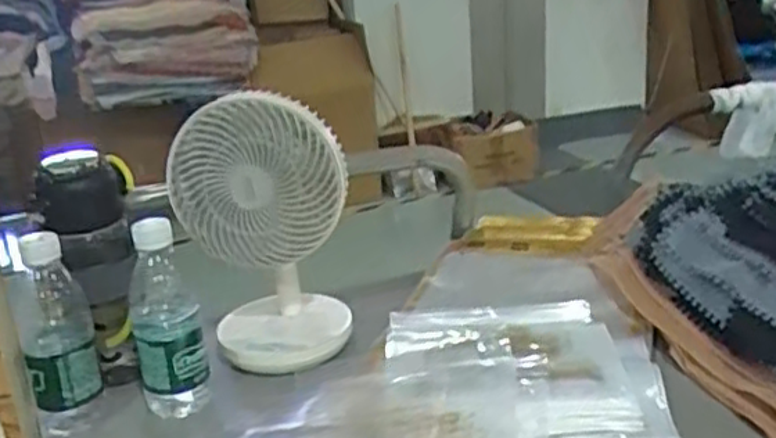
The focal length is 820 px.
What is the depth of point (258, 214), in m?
0.709
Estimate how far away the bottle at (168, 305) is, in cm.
71.7
